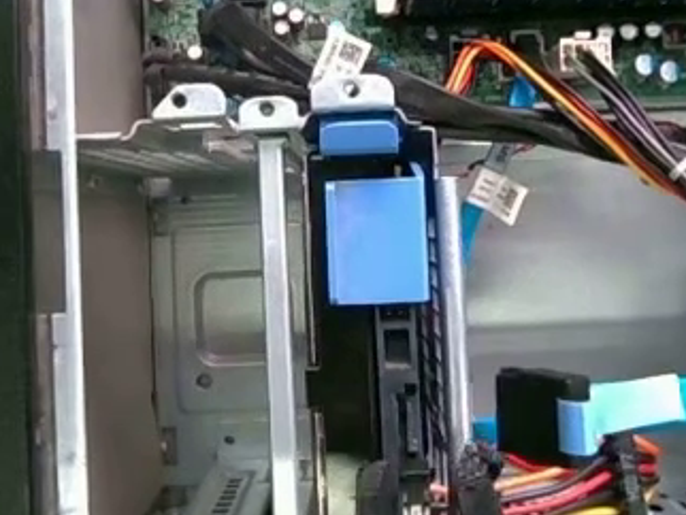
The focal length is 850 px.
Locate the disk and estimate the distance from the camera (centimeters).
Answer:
(378,290), 17.7 centimeters

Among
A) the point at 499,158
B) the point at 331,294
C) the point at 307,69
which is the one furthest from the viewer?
the point at 499,158

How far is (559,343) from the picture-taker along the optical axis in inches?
13.17

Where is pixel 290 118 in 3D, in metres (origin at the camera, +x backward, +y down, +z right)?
(-0.174, -0.029, -0.011)

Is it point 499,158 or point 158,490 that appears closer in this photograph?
point 499,158

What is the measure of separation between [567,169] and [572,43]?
58 mm

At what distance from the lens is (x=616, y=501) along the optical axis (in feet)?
0.610

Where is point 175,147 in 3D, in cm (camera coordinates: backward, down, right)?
(-21.3, -2.8, -4.2)

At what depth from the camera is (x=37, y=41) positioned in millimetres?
164

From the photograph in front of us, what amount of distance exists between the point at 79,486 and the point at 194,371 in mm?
164

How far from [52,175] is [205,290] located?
17.0 centimetres

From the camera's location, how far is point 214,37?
0.905 ft

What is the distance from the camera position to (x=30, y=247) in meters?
0.164

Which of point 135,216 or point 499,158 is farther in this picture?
point 135,216

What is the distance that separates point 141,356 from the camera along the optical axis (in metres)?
0.308

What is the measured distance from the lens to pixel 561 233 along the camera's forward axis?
33.3 centimetres

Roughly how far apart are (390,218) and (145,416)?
166 millimetres

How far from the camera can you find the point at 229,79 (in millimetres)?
262
